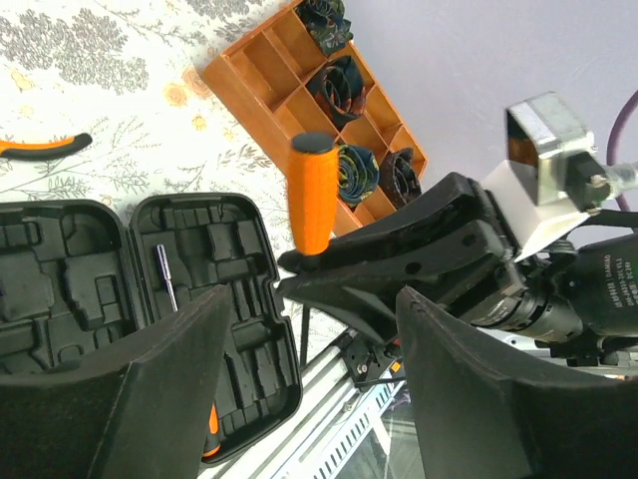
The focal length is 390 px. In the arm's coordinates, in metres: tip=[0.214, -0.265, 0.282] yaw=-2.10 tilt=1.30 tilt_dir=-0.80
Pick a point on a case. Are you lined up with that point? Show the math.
Case: pixel (83, 284)
Going straight down, the gripper lands at: (101, 336)
Error right in the image ≈ -0.027 m
Error up in the image ≈ 0.038 m
Image right, in the arm's axes = (cos(yaw), sin(yaw)) = (cos(-2.10), sin(-2.10)) = (-0.505, -0.863)
Image up, in the arm's axes = (-sin(yaw), cos(yaw)) = (0.863, -0.505)
Move = error right × image right + error up × image up = -0.027 × (-0.505, -0.863) + 0.038 × (0.863, -0.505) = (0.046, 0.004) m
Goal = tip + move = (0.214, -0.265) + (0.046, 0.004) = (0.260, -0.261) m
Distance to move = √(0.046² + 0.004²) = 0.046 m
Lined up (within 0.02 m)? 0.046 ≥ 0.02, so no
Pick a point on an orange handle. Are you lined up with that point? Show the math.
Orange handle: pixel (313, 165)
Going straight down, the gripper lands at: (101, 336)
Error right in the image ≈ 0.010 m
Error up in the image ≈ 0.062 m
Image right, in the arm's axes = (cos(yaw), sin(yaw)) = (cos(-2.10), sin(-2.10)) = (-0.505, -0.863)
Image up, in the arm's axes = (-sin(yaw), cos(yaw)) = (0.863, -0.505)
Move = error right × image right + error up × image up = 0.010 × (-0.505, -0.863) + 0.062 × (0.863, -0.505) = (0.048, -0.040) m
Goal = tip + move = (0.214, -0.265) + (0.048, -0.040) = (0.262, -0.305) m
Distance to move = √(0.048² + (-0.040)²) = 0.062 m
Lined up (within 0.02 m)? 0.062 ≥ 0.02, so no
